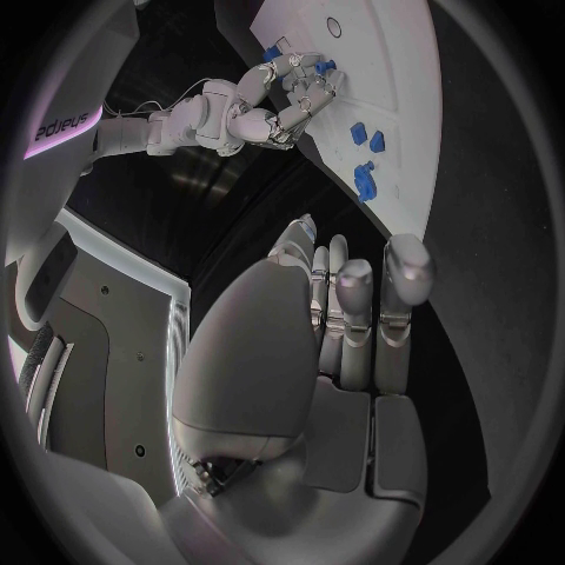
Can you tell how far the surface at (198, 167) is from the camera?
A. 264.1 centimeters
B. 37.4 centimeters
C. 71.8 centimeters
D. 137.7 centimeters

C. 71.8 centimeters

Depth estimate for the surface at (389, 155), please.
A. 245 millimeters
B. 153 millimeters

B. 153 millimeters

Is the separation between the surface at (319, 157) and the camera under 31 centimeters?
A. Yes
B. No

B. No

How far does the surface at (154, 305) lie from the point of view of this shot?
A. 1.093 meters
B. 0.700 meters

A. 1.093 meters

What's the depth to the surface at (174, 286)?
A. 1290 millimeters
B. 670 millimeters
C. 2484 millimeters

A. 1290 millimeters

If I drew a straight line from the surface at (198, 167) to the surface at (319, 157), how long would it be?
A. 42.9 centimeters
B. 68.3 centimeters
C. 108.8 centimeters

B. 68.3 centimeters

